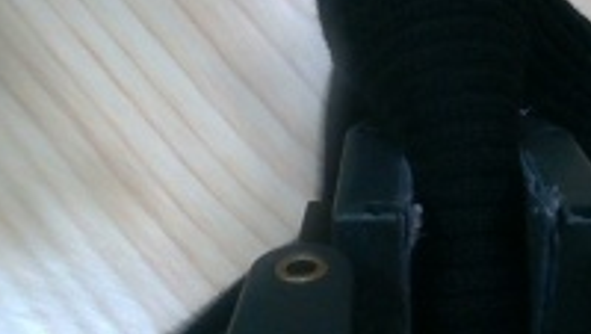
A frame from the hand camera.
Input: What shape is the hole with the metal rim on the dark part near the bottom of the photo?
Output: Round
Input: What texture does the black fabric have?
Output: Ribbed knit
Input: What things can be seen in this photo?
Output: A black knit fabric item, dark gripper fingers, a dark part with a metal-rimmed hole, and a pale wood-grain surface.
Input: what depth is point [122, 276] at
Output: Roughly 12.0 centimeters.
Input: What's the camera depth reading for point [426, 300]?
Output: Roughly 8.2 centimeters.
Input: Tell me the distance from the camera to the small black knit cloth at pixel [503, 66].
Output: Roughly 8.3 centimeters.
